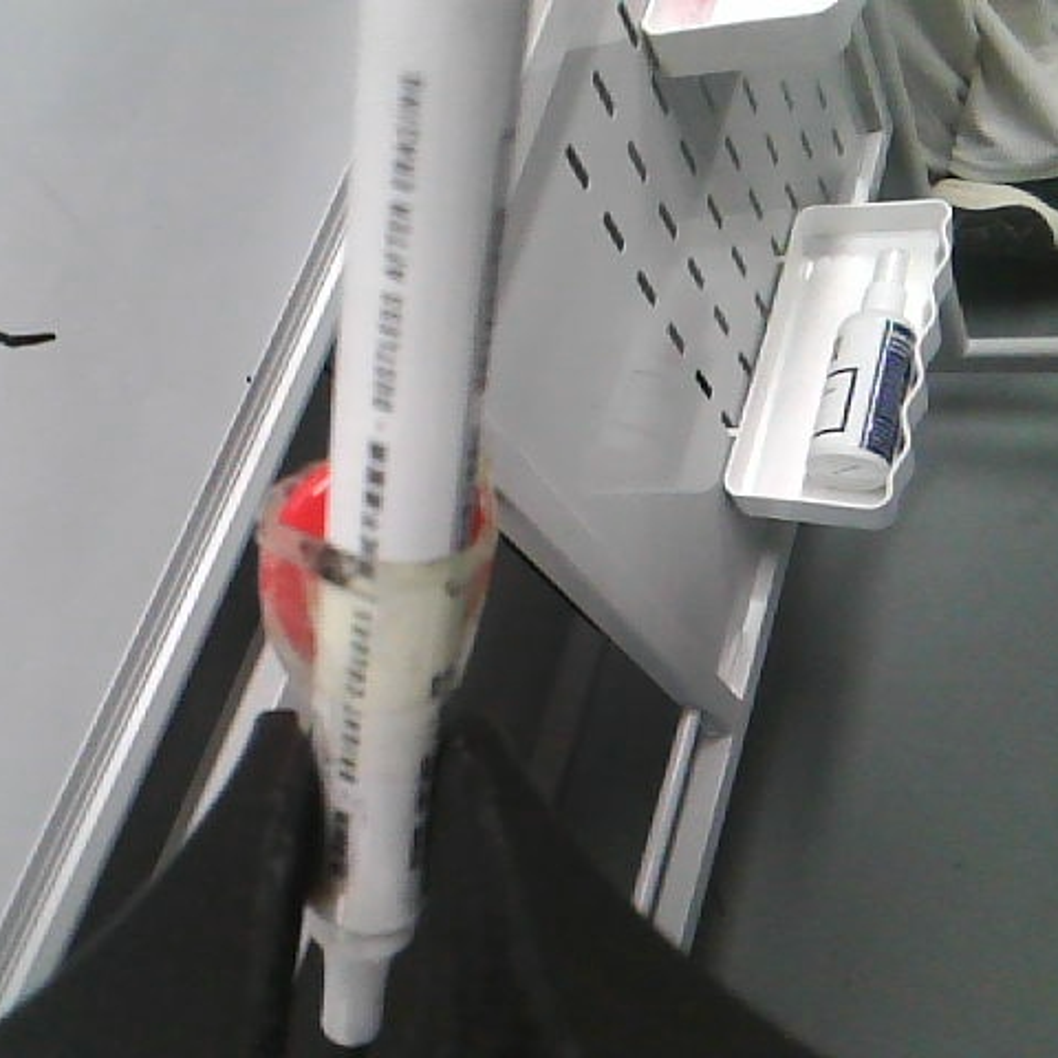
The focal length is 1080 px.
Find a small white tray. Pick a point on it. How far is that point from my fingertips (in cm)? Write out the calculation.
Where the fingertips would meet: at (376, 794), depth: about 11.6 cm
Small white tray: at (836, 241), depth: about 65.2 cm
Ahead = object depth - fingertip depth = 65.2 - 11.6 = 53.6 cm
Right of the fingertips: about 27.2 cm
Down from the fingertips: about -17.8 cm
Straight-line distance = sqrt(ahead^2 + right^2 + down^2) = sqrt(53.6^2 + 27.2^2 + (-17.8)^2) = 62.7 cm
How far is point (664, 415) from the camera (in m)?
0.54
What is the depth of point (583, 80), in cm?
45.3
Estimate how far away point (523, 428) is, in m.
0.43
